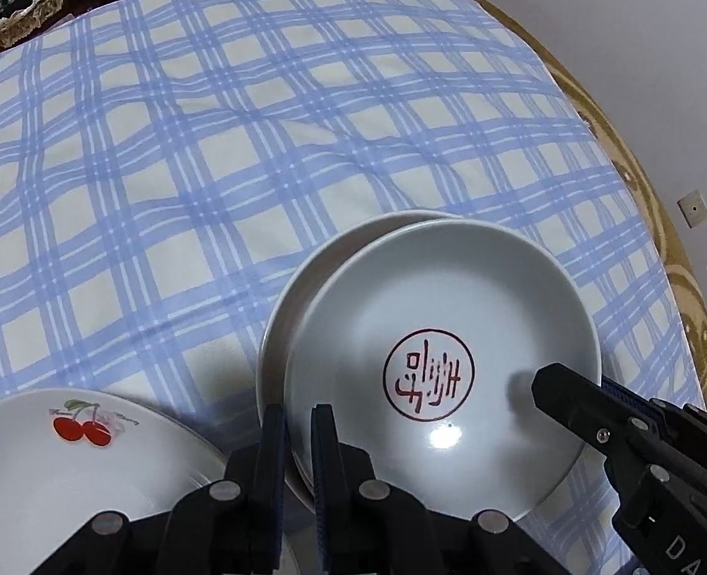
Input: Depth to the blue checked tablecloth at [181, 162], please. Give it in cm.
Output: About 19.6 centimeters.
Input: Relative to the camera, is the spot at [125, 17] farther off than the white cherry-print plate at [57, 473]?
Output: Yes
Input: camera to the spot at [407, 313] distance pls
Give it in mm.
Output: Estimated at 151 millimeters.
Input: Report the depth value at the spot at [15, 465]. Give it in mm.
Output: I'd estimate 116 millimeters.
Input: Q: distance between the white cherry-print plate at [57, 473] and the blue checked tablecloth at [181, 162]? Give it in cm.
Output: My estimate is 18.4 centimeters.
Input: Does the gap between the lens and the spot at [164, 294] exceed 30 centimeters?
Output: No
